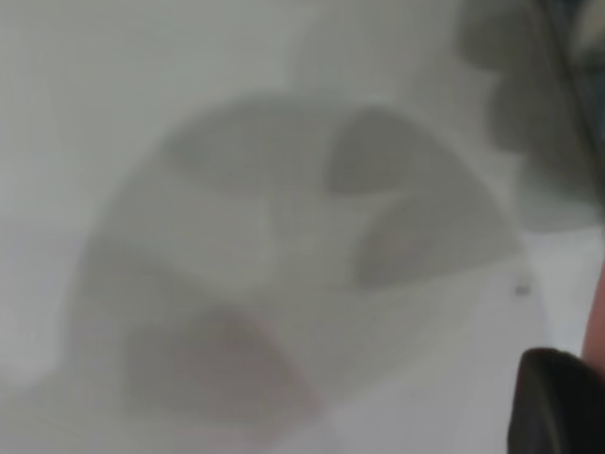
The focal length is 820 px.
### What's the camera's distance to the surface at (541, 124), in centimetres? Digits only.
37.3

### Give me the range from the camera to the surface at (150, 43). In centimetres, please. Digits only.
27.2

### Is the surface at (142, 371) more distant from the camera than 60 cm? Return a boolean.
false

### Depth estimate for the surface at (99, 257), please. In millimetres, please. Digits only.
250

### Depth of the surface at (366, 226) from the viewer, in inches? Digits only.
12.2

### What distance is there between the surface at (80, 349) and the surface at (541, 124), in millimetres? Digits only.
232

